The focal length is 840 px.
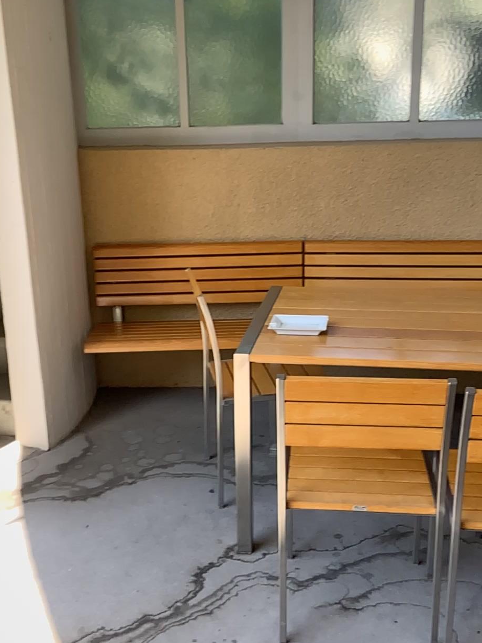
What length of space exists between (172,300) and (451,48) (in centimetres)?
181

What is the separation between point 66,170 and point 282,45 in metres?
1.23

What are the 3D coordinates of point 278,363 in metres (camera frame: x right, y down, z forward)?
(0.10, 0.12, 2.30)

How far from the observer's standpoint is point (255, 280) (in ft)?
13.8

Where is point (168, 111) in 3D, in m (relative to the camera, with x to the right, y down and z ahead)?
(-0.36, -1.05, 4.24)

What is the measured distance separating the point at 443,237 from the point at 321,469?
2.09 meters

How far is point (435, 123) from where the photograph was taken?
4143 millimetres

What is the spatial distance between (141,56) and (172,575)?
2577 mm

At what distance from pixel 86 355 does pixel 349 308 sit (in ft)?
4.60

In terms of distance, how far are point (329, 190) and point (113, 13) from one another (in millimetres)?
1354

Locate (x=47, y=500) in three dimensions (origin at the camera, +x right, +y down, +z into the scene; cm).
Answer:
(-77, 71, 327)

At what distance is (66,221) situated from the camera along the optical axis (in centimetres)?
381

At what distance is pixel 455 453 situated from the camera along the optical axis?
2.13 m

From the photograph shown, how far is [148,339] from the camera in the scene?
3.91 m

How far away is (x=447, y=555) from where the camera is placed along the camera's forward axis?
7.27 ft

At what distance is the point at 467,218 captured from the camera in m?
4.07

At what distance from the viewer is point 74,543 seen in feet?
9.72

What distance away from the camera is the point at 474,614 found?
2.51m
